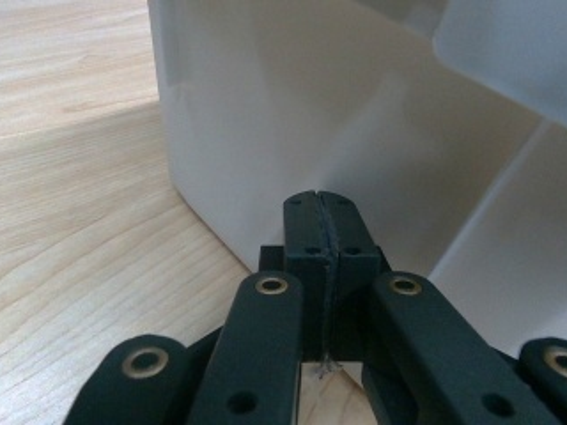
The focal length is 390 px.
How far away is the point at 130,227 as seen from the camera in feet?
0.576

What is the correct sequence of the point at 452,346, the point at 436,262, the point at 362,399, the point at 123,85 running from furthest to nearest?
1. the point at 123,85
2. the point at 362,399
3. the point at 436,262
4. the point at 452,346

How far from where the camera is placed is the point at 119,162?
20.5 cm

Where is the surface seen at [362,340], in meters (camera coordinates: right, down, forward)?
(0.017, 0.027, 0.082)

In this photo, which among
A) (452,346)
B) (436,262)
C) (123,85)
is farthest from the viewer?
(123,85)

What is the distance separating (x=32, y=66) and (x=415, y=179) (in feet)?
0.922

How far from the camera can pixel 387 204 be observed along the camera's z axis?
0.090 metres

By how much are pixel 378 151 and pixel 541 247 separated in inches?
1.43

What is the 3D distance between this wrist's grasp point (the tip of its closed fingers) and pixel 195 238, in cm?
8.0

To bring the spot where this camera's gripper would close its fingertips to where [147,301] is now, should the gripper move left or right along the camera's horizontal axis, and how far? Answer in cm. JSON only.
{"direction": "left", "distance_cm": 6.2}

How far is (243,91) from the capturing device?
11.1 cm

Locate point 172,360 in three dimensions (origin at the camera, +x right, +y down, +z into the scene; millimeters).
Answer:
(-17, 22, 58)

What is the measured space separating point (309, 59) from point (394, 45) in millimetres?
21

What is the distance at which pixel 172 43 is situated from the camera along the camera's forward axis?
0.434 feet

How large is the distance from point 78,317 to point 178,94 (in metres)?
0.093

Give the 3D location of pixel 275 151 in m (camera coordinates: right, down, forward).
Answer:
(-0.002, -0.018, 0.113)

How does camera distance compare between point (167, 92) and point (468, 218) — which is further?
point (167, 92)

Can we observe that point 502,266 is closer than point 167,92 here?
Yes

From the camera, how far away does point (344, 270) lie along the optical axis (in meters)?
0.077

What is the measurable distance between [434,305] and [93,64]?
0.287m

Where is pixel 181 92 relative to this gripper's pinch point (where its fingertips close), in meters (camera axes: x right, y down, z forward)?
(-0.048, -0.054, 0.034)

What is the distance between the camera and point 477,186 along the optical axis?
7.3cm

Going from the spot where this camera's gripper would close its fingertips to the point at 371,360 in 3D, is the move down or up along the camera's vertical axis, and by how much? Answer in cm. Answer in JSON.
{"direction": "down", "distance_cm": 2.3}

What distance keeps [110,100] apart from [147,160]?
0.066 m

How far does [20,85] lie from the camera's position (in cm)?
24.1

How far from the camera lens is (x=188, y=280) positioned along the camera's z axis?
16.0cm

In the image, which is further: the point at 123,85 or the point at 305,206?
the point at 123,85
